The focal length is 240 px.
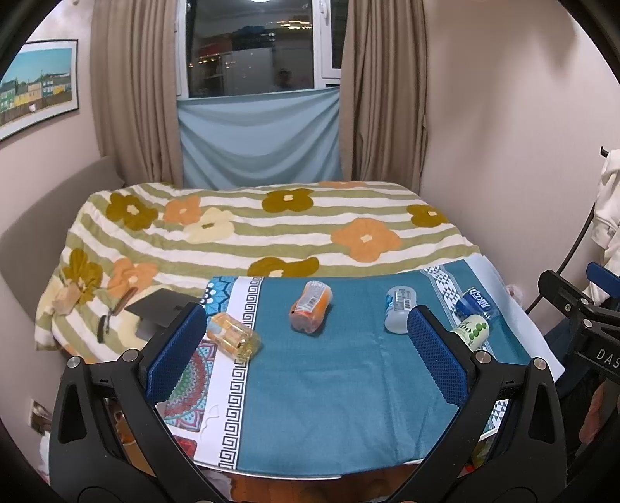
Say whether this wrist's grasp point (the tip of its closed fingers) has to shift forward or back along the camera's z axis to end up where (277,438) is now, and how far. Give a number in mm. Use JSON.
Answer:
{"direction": "forward", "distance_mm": 116}

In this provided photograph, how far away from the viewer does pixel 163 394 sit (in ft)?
0.198

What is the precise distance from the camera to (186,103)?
1238 mm

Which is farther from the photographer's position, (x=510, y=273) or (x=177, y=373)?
(x=510, y=273)

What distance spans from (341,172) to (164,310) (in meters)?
1.389

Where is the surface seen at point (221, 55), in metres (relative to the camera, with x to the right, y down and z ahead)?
(-0.576, -1.205, 1.164)

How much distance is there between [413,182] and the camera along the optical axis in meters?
1.492

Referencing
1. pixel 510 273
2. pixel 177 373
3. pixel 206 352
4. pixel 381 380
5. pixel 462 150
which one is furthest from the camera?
pixel 462 150

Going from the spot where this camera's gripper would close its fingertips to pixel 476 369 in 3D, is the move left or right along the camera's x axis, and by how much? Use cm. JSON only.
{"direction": "right", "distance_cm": 5.8}

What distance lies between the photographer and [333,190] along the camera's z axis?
1278mm

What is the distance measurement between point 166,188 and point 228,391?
1.398m

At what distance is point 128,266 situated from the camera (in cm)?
79.7

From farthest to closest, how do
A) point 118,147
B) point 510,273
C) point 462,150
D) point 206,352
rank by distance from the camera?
point 118,147, point 462,150, point 510,273, point 206,352

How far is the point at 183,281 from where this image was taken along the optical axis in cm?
78.1

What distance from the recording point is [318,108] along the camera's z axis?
1408 mm

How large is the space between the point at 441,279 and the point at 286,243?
1.987 ft

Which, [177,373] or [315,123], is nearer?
[177,373]

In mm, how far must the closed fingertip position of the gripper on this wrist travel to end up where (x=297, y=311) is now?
272

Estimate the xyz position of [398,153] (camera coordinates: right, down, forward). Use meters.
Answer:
(0.612, -0.569, 1.478)

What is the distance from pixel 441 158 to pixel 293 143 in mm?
955

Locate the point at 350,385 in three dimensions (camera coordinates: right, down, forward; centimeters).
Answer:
(6.6, 23.6, 32.1)

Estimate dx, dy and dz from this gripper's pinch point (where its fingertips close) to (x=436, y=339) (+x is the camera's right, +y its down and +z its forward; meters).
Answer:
(0.052, 0.007, -0.050)

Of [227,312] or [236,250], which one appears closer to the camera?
[227,312]

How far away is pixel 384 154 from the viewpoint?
1.471 meters

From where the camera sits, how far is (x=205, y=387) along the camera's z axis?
1.016 ft

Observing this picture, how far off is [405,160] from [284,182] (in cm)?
87.1

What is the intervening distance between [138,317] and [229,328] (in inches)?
20.33
